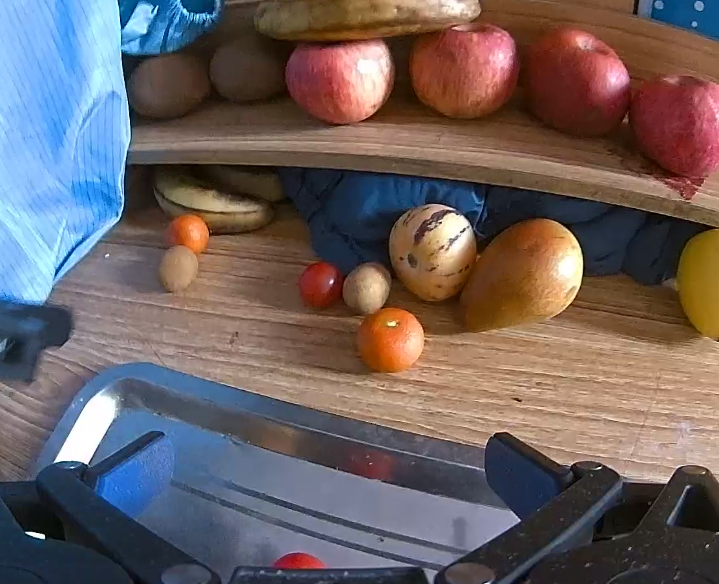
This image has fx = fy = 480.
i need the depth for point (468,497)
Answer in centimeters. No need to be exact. about 19 centimeters
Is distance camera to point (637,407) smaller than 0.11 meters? no
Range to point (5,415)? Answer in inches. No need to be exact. about 9 inches
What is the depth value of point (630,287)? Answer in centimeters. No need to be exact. about 27 centimeters
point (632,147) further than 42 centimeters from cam no
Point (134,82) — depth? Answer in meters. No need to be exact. about 0.30 meters
